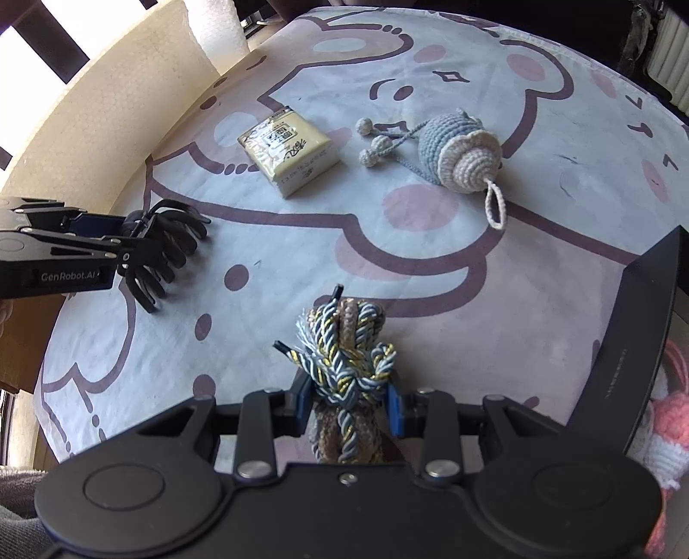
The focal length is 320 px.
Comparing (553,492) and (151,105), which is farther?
(151,105)

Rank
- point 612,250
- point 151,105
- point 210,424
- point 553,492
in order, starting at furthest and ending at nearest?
1. point 151,105
2. point 612,250
3. point 210,424
4. point 553,492

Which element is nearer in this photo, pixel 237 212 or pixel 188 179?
pixel 237 212

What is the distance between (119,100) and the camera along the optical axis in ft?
0.79

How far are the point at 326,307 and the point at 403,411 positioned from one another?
59 millimetres

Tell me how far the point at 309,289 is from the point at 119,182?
1.061 feet

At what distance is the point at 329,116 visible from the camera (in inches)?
9.91

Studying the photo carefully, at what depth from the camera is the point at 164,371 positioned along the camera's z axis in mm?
212

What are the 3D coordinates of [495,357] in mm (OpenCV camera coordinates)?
(83, 34, 171)

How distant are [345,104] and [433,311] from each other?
0.669 feet

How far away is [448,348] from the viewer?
178 mm

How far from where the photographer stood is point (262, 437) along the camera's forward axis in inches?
2.65

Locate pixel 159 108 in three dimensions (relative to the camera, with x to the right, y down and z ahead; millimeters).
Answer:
(-244, -243, 301)

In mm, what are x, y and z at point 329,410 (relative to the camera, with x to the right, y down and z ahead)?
(-9, 44, 121)

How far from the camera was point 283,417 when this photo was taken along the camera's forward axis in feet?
0.31

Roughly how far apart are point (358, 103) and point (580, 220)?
0.690 feet

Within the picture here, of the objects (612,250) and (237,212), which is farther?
(237,212)

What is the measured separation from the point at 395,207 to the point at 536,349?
0.13 meters

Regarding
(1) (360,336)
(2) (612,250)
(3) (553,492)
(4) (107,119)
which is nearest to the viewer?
(3) (553,492)

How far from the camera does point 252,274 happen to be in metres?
0.22

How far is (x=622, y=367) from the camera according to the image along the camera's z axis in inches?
4.70

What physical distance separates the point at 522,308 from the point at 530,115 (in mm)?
180

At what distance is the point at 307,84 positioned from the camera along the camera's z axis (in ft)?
0.91
